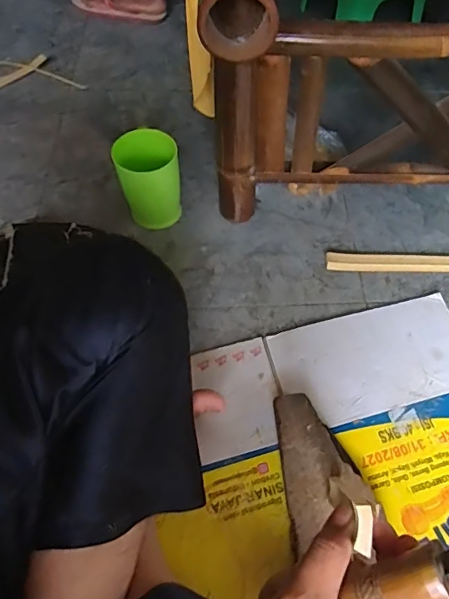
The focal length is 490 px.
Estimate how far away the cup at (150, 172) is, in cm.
74.2
